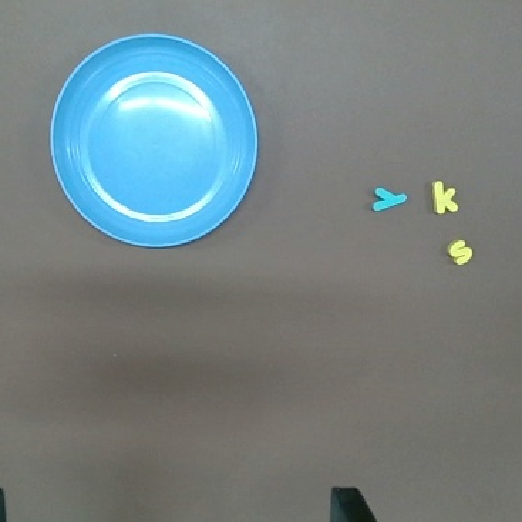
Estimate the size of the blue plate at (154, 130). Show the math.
True span ≈ 19.8 cm
Opposite edges: (79, 65), (228, 214)
Apparent span = √((228 − 79)² + (214 − 65)²) = 211 px
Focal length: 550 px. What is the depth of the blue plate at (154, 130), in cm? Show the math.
Depth = focal length × true span ÷ apparent span = 550 × 19.8 ÷ 211 = 51.6 cm
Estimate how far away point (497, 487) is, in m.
0.65
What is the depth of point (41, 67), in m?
0.53
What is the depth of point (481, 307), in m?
0.60
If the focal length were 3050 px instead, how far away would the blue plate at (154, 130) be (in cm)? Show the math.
Depth = focal length × true span ÷ apparent span = 3050 × 19.8 ÷ 211 = 286.2 cm
